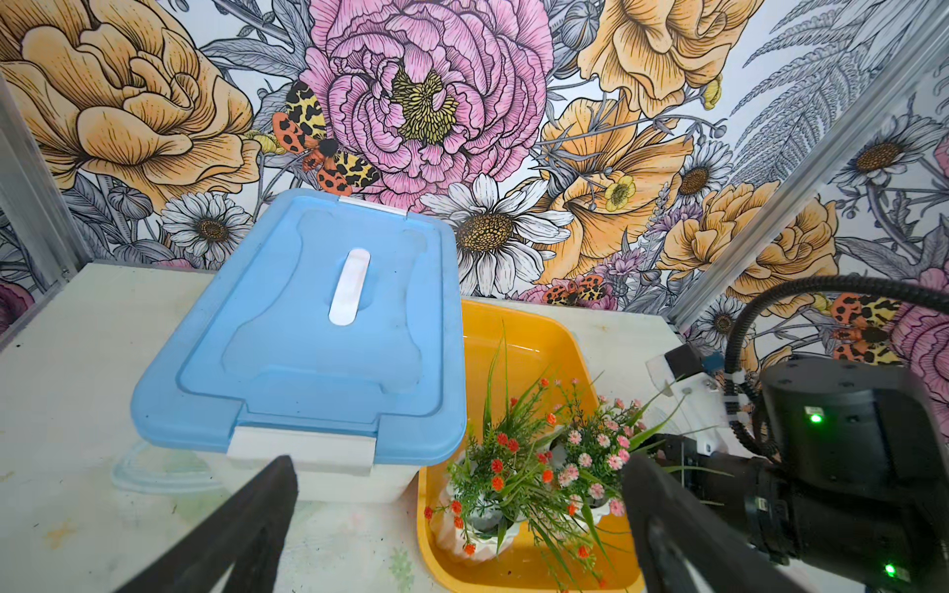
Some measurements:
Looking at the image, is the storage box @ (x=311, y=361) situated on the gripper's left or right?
left
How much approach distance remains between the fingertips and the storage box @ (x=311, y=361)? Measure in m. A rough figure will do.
0.16 meters
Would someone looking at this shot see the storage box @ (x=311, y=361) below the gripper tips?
no
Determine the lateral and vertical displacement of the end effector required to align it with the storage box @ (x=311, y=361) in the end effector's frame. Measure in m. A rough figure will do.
left 0.13 meters, down 0.09 meters
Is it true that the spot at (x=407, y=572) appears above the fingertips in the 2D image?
no
